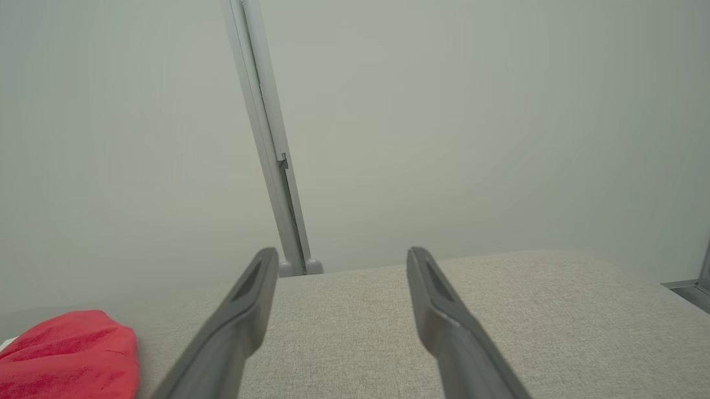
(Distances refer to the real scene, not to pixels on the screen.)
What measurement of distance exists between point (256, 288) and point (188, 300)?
1.350 feet

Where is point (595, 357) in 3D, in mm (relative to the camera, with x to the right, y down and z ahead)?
(195, 128, 253)

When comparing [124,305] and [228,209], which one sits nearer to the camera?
[124,305]

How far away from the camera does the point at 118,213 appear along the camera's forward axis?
2.415 ft

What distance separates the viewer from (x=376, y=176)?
28.01 inches

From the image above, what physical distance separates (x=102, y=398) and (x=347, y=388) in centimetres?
19.2

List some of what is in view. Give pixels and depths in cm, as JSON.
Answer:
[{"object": "garment", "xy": [52, 370], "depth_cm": 23.1}]

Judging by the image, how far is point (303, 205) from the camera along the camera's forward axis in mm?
737

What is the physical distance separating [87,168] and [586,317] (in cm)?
95.0

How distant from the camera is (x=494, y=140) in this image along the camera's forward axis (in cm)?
68.2

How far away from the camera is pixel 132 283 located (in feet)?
2.598

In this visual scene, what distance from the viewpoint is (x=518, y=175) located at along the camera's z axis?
70.0 centimetres

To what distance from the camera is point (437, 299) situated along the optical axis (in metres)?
0.083

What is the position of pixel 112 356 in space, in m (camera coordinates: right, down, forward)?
(-0.216, 0.139, 0.257)

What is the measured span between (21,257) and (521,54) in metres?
1.282

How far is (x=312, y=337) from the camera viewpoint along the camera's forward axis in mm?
305

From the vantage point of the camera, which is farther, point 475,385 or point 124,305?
point 124,305

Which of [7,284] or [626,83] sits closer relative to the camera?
[626,83]
